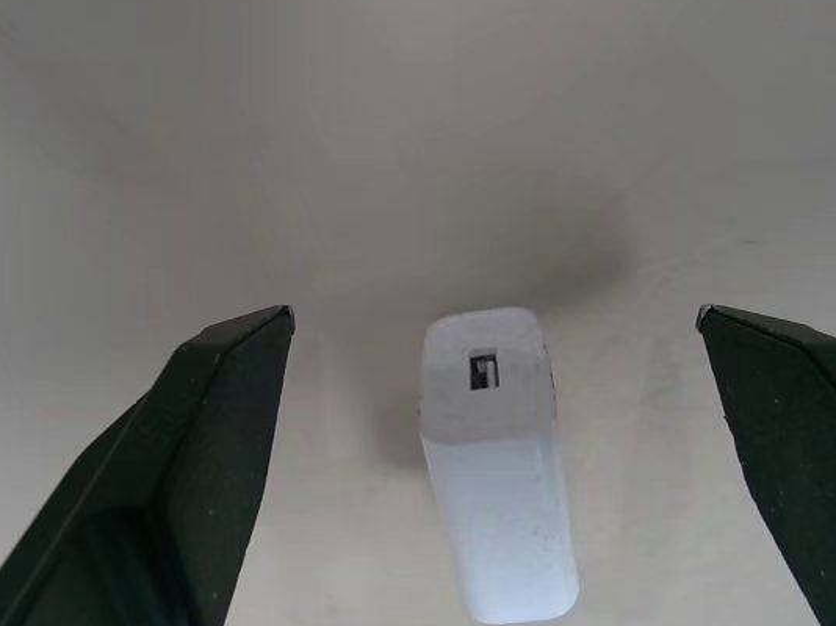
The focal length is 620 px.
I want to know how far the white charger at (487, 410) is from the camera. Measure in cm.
I'd say 10.1 cm.

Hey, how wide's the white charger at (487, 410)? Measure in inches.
Close to 0.8 in.

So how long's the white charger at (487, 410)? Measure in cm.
I'd put the white charger at (487, 410) at 6.0 cm.

